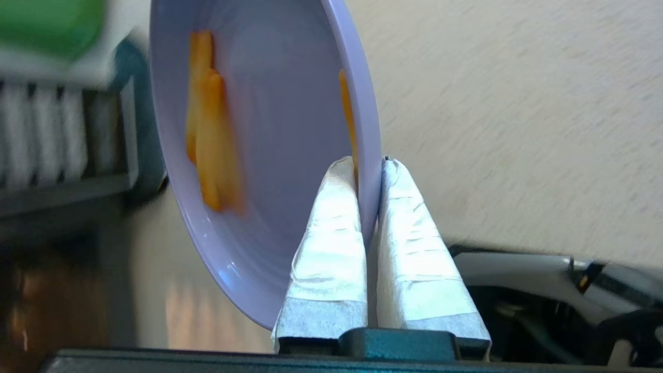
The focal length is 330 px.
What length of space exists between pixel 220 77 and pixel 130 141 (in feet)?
0.691

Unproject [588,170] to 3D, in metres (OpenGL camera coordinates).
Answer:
(0.195, 0.013, -0.252)

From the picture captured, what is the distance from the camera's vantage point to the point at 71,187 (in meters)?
0.288

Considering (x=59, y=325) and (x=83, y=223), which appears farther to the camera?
(x=59, y=325)

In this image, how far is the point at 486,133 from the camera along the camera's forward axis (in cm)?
27.0

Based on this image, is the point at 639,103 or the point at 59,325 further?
the point at 59,325

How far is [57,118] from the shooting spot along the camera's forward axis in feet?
0.912

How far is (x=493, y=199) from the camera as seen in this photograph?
0.907 ft

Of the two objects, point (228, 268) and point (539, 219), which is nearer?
point (228, 268)

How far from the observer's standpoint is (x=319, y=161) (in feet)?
0.528

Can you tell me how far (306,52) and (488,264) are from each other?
0.755ft

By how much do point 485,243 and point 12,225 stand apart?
37.3 cm

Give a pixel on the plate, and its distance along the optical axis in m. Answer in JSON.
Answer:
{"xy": [269, 155], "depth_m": 0.183}

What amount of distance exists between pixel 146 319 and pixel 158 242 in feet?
0.363

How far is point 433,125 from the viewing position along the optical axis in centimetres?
28.2

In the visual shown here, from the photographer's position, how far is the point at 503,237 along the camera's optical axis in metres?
0.279

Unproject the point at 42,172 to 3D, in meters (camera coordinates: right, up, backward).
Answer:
(-0.236, 0.012, -0.267)

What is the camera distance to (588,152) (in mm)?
250
